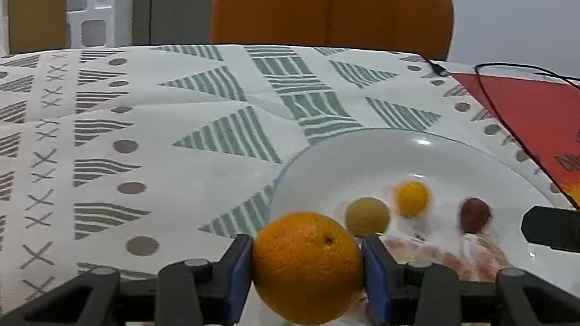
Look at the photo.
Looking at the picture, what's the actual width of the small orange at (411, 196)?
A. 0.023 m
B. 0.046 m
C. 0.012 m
A. 0.023 m
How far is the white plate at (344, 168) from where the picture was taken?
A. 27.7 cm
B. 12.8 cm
A. 27.7 cm
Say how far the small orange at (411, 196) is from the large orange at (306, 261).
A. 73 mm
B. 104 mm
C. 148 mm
C. 148 mm
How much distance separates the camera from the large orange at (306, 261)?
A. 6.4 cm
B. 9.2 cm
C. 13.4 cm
C. 13.4 cm
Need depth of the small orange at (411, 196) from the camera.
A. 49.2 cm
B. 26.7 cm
B. 26.7 cm
